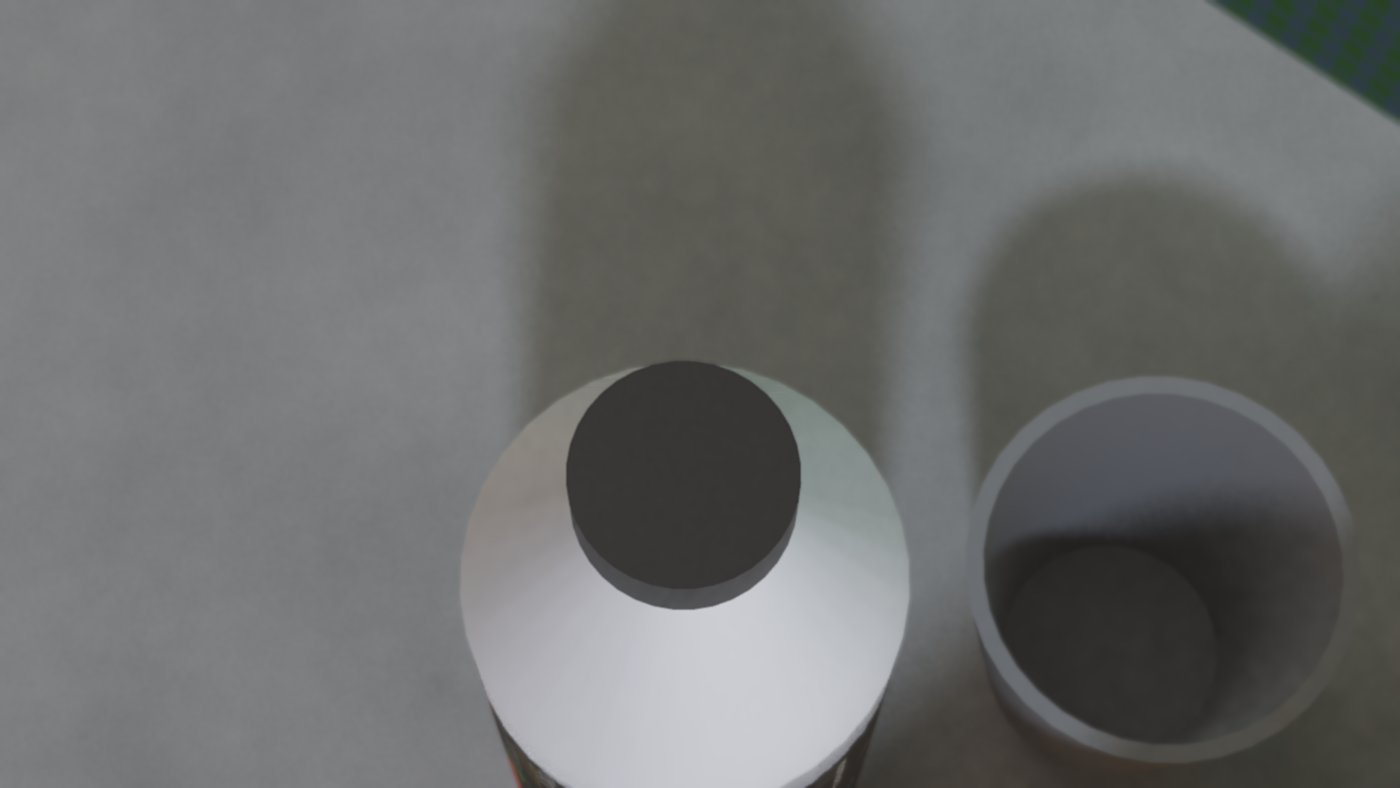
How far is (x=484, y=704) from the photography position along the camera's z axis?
617mm

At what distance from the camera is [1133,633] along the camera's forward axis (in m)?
0.62

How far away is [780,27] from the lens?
0.65 m

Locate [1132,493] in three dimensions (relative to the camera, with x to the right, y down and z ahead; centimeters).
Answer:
(7.9, 1.8, 59.6)

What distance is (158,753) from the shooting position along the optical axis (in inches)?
24.19

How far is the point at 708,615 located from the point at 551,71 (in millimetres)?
237

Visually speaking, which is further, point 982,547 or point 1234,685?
point 1234,685

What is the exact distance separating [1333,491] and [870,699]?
0.383 feet

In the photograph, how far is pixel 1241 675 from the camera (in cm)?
59.4

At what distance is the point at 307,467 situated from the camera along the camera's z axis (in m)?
0.63

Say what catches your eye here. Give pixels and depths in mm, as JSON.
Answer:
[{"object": "bottle", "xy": [685, 587], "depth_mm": 412}]

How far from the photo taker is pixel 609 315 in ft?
2.09

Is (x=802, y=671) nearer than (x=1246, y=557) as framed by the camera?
Yes

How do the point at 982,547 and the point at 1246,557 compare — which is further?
the point at 1246,557

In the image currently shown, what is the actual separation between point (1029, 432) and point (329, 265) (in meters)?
0.16

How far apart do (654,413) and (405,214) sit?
23.4cm

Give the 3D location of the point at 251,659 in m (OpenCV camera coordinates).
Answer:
(-0.085, 0.050, 0.619)

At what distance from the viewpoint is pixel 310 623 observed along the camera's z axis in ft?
2.04
